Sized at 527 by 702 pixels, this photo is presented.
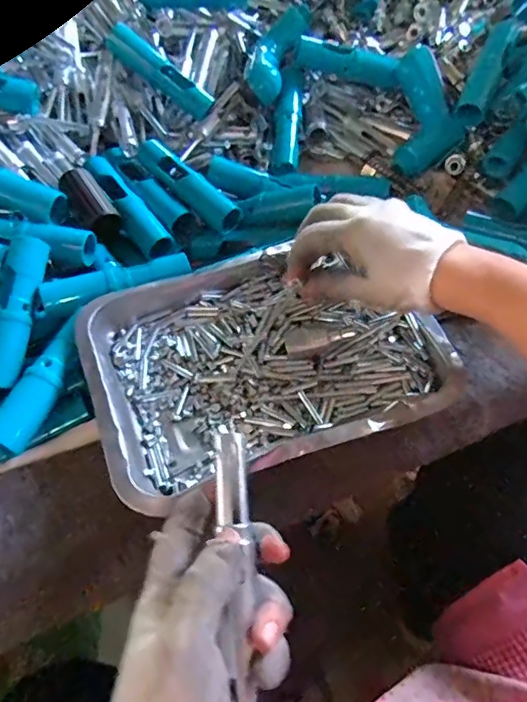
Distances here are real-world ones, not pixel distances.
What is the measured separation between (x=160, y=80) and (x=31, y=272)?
26.9 centimetres

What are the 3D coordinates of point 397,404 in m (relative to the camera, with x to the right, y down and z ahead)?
(0.094, 0.038, 0.351)

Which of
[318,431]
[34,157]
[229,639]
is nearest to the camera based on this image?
[229,639]

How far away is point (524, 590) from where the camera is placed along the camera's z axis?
17.08 inches

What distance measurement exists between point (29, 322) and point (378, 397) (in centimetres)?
27.9

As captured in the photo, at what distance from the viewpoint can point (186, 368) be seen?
38.4 cm

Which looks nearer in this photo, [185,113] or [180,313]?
[180,313]

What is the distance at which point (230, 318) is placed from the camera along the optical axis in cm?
40.1

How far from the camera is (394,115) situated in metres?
0.568

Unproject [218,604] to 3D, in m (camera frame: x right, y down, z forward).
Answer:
(-0.020, 0.114, 0.226)

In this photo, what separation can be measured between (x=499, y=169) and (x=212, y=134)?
0.304 metres

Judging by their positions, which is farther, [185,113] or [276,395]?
[185,113]

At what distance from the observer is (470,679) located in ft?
1.411

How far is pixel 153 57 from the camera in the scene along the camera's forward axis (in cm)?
52.7

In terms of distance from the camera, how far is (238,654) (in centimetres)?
24.4

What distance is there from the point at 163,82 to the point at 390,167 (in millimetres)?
258

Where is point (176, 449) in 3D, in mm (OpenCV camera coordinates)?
(-61, 69, 351)

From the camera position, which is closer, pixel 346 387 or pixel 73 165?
pixel 346 387

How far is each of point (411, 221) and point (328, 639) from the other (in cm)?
73.3

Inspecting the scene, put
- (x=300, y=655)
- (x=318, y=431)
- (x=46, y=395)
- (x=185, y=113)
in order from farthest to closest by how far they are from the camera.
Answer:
(x=300, y=655) > (x=185, y=113) > (x=46, y=395) > (x=318, y=431)

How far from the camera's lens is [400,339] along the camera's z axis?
15.32 inches

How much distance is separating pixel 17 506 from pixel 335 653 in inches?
25.92

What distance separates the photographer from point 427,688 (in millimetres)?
437
